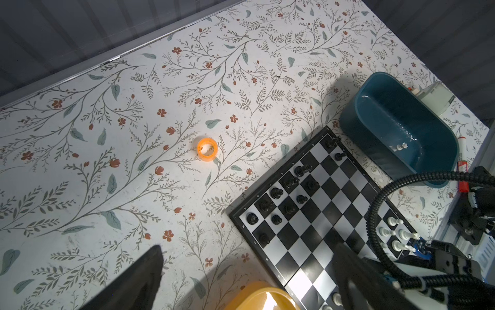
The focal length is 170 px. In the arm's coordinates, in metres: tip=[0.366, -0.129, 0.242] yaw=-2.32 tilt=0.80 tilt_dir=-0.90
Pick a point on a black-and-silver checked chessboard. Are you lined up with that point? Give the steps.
Black-and-silver checked chessboard: pixel (327, 222)
Going straight down, the gripper lands at: (226, 229)
Gap right in the image: about 0.188 m
Gap up in the image: about 0.009 m
Image right, in the arm's axes = (cos(yaw), sin(yaw)) = (cos(-2.32), sin(-2.32)) = (-0.681, -0.732)
Image up, in the arm's axes = (-sin(yaw), cos(yaw)) = (0.732, -0.681)
Move = gap right * image right + gap up * image up = 0.188 * (-0.681, -0.732) + 0.009 * (0.732, -0.681) = (-0.121, -0.144) m
Goal = tip + move = (0.366, -0.129) + (-0.121, -0.144) = (0.245, -0.273) m
Length of the move = sqrt((-0.121)^2 + (-0.144)^2) = 0.188 m
Lined up (within 0.02 m)? 0.188 >= 0.02, so no
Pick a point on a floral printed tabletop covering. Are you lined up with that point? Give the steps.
Floral printed tabletop covering: pixel (109, 187)
Going straight down, the gripper lands at: (226, 229)
Gap right in the image: about -0.199 m
Gap up in the image: about 0.065 m
Image right, in the arm's axes = (cos(yaw), sin(yaw)) = (cos(-2.32), sin(-2.32)) = (-0.681, -0.732)
Image up, in the arm's axes = (-sin(yaw), cos(yaw)) = (0.732, -0.681)
Move = gap right * image right + gap up * image up = -0.199 * (-0.681, -0.732) + 0.065 * (0.732, -0.681) = (0.183, 0.101) m
Goal = tip + move = (0.366, -0.129) + (0.183, 0.101) = (0.549, -0.028) m
Length of the move = sqrt(0.183^2 + 0.101^2) = 0.209 m
Lined up (within 0.02 m)? 0.209 >= 0.02, so no
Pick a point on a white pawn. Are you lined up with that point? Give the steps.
White pawn: pixel (392, 221)
Going straight down, the gripper lands at: (226, 229)
Gap right in the image: about 0.329 m
Gap up in the image: about 0.009 m
Image right, in the arm's axes = (cos(yaw), sin(yaw)) = (cos(-2.32), sin(-2.32)) = (-0.681, -0.732)
Image up, in the arm's axes = (-sin(yaw), cos(yaw)) = (0.732, -0.681)
Move = gap right * image right + gap up * image up = 0.329 * (-0.681, -0.732) + 0.009 * (0.732, -0.681) = (-0.217, -0.247) m
Goal = tip + move = (0.366, -0.129) + (-0.217, -0.247) = (0.149, -0.376) m
Length of the move = sqrt((-0.217)^2 + (-0.247)^2) = 0.329 m
Lined up (within 0.02 m)? 0.329 >= 0.02, so no
